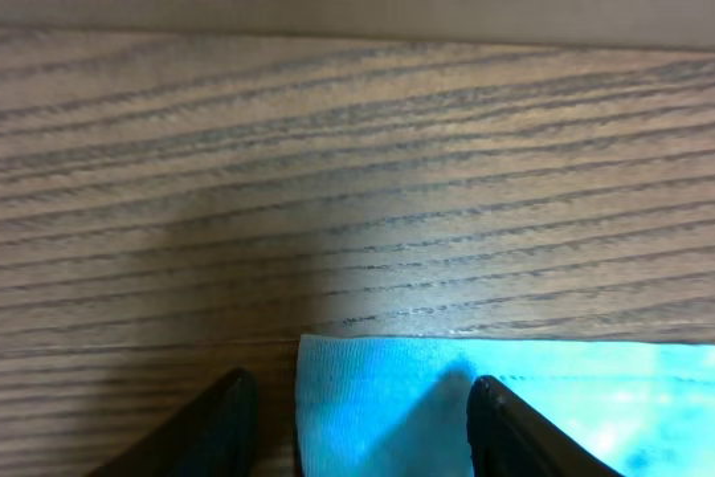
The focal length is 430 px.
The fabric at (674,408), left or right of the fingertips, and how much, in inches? Probably 3.2in right.
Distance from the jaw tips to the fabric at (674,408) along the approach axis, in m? 0.009m along the approach axis.
